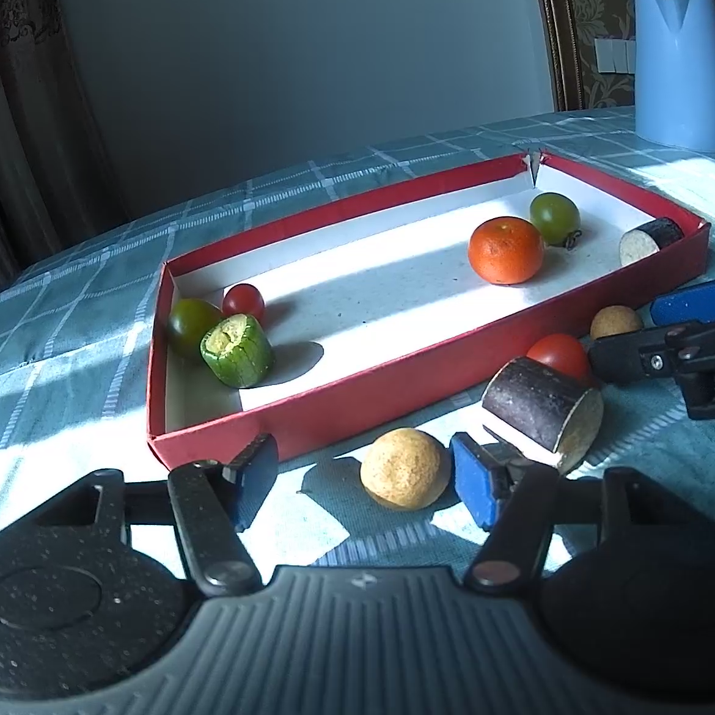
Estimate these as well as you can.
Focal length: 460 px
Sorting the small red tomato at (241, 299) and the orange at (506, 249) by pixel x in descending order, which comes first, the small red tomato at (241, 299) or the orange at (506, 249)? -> The orange.
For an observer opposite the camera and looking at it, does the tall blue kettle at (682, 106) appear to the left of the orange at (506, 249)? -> Yes.
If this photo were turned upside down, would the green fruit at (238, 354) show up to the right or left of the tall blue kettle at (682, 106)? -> Right.
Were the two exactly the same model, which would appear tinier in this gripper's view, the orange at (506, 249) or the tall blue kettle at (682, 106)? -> The tall blue kettle.
